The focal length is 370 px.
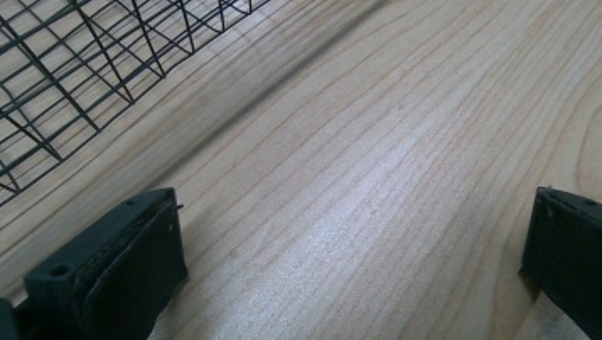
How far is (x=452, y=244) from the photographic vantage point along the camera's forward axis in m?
0.098

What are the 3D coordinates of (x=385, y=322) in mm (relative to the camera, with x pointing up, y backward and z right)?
(-38, -89, 21)

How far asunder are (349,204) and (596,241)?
0.188ft

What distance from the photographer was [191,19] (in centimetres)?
14.3

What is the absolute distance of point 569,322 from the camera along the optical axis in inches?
3.42

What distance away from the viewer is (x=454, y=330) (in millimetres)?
88

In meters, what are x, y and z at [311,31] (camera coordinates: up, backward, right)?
(0.052, -0.140, 0.004)

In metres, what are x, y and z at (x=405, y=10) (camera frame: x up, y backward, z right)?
(0.062, -0.143, 0.041)

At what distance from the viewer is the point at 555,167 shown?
0.108m

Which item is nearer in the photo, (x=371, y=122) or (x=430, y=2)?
(x=371, y=122)

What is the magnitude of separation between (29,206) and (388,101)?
11.4 cm

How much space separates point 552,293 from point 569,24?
11.2 cm

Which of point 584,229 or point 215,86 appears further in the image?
point 215,86

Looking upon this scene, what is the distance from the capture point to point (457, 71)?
0.127 metres

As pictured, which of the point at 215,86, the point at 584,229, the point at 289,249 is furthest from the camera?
the point at 215,86

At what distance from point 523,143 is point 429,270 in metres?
0.053

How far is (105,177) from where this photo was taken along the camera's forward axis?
0.371 feet

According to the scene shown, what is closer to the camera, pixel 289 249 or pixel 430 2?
pixel 289 249

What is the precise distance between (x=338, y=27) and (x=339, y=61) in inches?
0.67

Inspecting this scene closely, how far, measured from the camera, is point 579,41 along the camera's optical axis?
0.132 meters

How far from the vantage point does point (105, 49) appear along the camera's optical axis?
0.126 meters

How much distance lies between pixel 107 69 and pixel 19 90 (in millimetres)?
30

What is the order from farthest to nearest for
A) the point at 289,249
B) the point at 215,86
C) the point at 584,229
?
the point at 215,86
the point at 289,249
the point at 584,229
